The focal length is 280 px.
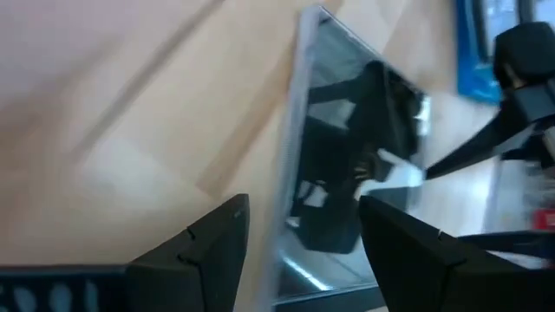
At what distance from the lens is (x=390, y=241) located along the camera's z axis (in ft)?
0.267

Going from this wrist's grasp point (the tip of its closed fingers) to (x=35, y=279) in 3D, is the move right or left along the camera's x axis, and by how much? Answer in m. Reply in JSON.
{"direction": "left", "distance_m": 0.040}

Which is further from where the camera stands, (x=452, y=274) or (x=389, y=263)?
(x=389, y=263)

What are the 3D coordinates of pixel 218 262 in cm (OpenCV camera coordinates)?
(-1.5, 2.6, 7.0)

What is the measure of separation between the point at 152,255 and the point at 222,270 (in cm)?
2.0

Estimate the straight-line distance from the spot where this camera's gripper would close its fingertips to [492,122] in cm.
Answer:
15.9

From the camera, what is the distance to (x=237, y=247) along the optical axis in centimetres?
8.7

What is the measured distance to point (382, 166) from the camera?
195 millimetres

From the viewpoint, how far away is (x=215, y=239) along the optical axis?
6.8 cm

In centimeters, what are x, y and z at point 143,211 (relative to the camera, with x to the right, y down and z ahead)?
(-5.2, 2.0, 10.6)

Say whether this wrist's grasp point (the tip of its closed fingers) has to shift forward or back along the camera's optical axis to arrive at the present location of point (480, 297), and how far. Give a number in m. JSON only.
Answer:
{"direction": "back", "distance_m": 0.059}

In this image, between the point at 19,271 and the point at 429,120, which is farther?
the point at 429,120

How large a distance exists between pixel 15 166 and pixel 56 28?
4.6 cm

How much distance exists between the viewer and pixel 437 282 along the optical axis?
0.062 m

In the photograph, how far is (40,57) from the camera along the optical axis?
88 millimetres

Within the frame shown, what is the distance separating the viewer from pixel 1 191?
0.082 metres

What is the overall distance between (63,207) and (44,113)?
0.031m

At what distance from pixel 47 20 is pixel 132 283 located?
9.8 cm

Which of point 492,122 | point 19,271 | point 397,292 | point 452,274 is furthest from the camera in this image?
point 492,122

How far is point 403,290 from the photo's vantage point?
0.076 meters

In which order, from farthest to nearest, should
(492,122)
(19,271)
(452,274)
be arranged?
(492,122), (452,274), (19,271)

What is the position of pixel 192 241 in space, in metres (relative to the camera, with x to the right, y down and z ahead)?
(-0.021, 0.020, 0.067)

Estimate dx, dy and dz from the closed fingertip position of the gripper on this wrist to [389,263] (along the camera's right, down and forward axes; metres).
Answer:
(0.022, 0.012, -0.027)

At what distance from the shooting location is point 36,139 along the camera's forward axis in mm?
87
